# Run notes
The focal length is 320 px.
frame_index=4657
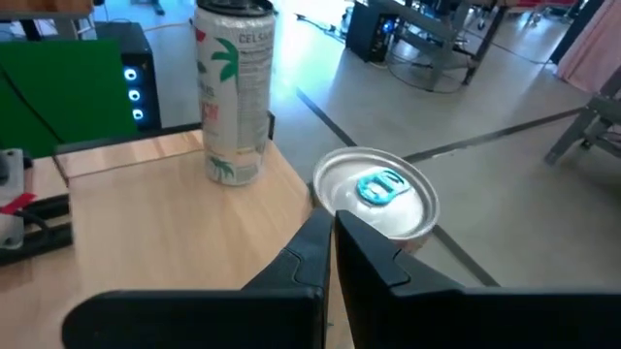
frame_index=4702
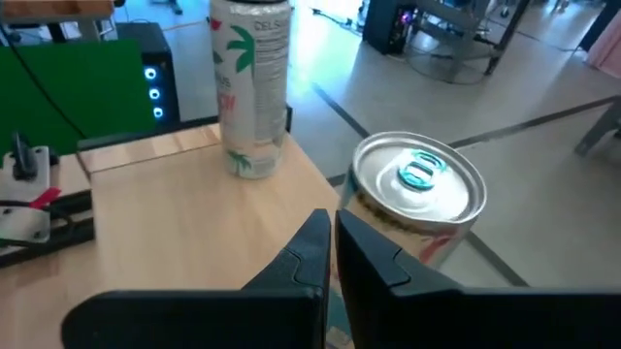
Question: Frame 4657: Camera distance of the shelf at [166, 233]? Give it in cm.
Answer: 25 cm

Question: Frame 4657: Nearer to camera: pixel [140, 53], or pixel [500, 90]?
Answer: Pixel [140, 53]

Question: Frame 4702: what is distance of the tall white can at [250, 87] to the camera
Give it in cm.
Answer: 23 cm

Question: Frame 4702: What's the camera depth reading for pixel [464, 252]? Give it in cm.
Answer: 147 cm

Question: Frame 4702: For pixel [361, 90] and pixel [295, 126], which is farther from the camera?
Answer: Pixel [361, 90]

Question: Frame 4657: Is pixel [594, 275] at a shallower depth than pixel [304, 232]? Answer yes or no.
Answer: No

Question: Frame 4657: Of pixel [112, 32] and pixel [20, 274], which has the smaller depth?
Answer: Pixel [20, 274]

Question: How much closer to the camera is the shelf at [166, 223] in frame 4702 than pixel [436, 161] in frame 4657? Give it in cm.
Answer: 183 cm

